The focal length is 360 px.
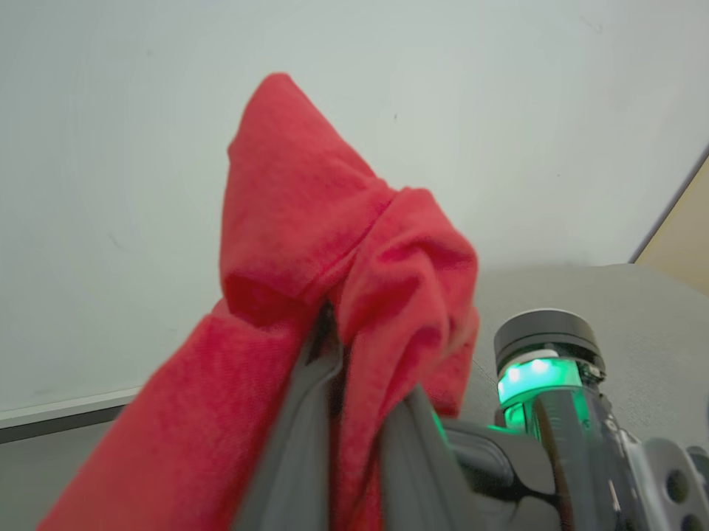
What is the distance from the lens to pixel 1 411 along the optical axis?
51.8cm

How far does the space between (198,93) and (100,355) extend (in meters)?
0.440

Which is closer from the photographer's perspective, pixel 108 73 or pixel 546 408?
pixel 546 408

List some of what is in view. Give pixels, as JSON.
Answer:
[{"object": "red fabric", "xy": [343, 243]}]

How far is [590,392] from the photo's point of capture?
132mm

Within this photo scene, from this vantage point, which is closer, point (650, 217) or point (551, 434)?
point (551, 434)

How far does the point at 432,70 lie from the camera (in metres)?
0.604

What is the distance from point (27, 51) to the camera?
349 mm

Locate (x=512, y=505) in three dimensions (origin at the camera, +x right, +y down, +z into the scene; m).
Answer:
(0.047, 0.072, 0.104)

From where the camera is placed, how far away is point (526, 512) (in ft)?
0.330

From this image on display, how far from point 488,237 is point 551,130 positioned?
0.903ft

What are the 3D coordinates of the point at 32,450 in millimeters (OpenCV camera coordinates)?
(-546, 314, 553)

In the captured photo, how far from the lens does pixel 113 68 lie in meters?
0.394

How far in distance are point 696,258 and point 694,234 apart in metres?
0.090

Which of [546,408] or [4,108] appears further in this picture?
[4,108]

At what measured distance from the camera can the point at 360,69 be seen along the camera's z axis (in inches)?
21.40

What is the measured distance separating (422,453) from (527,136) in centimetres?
88.4

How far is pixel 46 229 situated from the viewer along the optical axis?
435 mm
